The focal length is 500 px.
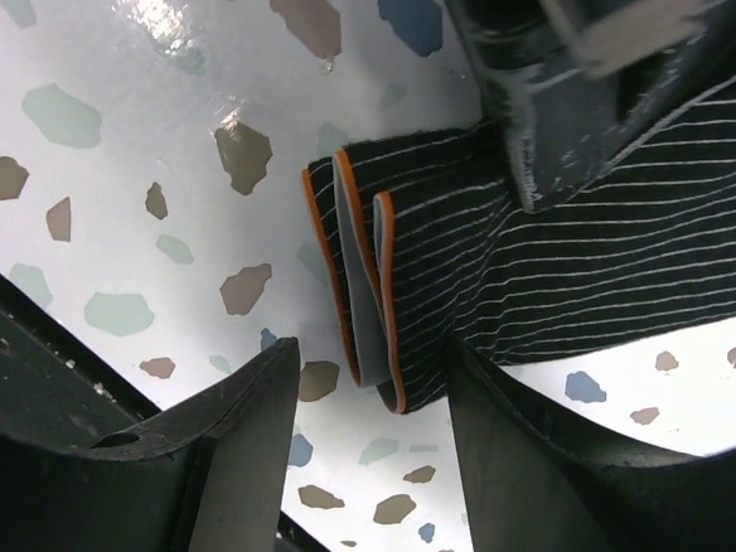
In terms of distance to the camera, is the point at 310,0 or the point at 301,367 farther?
the point at 301,367

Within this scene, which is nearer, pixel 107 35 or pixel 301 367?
pixel 107 35

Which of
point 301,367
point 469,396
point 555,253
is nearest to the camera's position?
point 469,396

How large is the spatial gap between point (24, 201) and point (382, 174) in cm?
10.2

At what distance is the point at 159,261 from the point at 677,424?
196mm

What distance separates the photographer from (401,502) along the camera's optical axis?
0.196 metres

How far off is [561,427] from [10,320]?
0.523 feet

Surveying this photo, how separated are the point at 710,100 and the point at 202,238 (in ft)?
0.460

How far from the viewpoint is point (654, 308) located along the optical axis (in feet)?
0.508

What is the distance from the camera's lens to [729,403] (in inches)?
7.26

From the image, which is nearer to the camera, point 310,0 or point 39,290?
point 310,0

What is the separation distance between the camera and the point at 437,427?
0.594 feet

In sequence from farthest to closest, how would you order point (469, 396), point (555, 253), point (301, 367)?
point (301, 367) → point (555, 253) → point (469, 396)

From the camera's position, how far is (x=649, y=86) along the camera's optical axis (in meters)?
0.085

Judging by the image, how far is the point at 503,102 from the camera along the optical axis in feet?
0.212

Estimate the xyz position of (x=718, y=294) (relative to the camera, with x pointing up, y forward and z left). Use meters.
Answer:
(-0.006, 0.154, -0.111)

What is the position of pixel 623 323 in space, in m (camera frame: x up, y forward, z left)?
(-0.015, 0.157, -0.082)

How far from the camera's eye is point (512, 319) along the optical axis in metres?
0.152

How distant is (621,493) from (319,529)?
7.07 inches

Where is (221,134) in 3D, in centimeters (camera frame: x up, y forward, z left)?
(3.8, 13.5, 4.0)

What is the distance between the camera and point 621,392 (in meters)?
0.179

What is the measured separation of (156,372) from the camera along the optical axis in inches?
6.47

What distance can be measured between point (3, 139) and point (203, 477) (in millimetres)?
118
